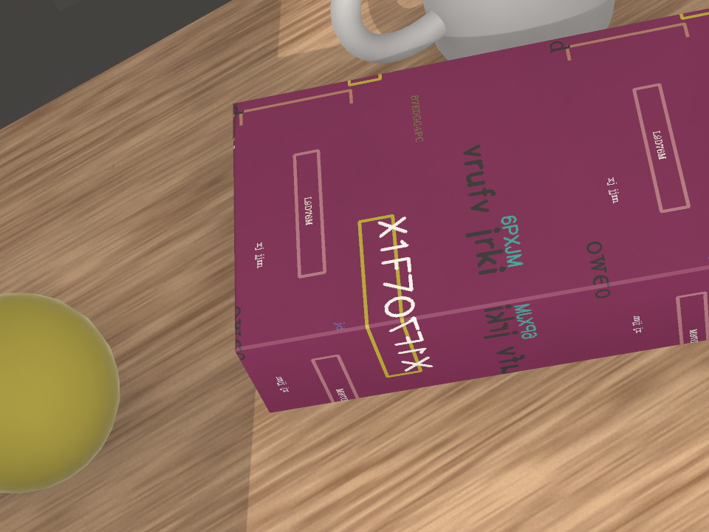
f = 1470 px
depth of the surface at [473, 299] ... 419 mm
lens-to-surface at [117, 243] distance ... 513 mm
camera depth of the surface at [427, 345] ... 432 mm
camera depth of the surface at [193, 270] ... 498 mm
distance camera to the surface at [43, 80] ... 1791 mm
measured depth of the surface at [136, 110] ... 547 mm
the surface at [427, 345] → the surface at [193, 270] length ... 103 mm
the surface at [43, 80] ↔ the surface at [473, 299] distance ... 1452 mm
